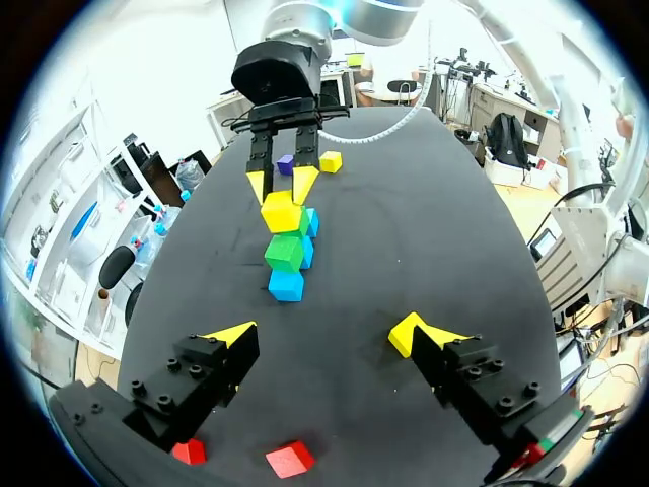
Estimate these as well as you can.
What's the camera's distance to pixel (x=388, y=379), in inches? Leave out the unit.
7.0
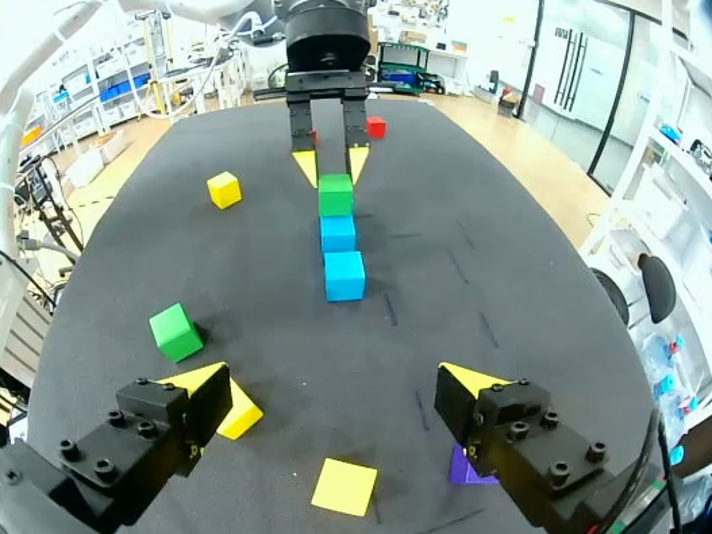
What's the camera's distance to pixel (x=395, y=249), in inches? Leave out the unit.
11.3
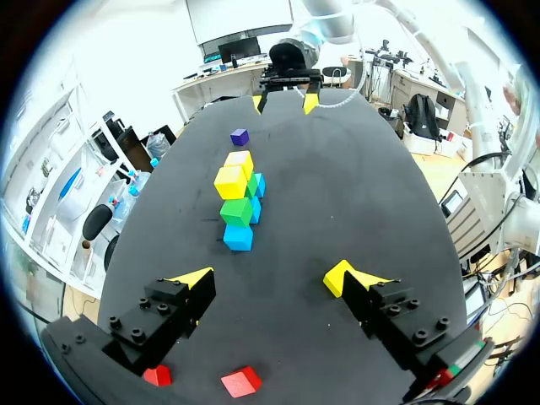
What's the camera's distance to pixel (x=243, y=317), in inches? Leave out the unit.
7.4
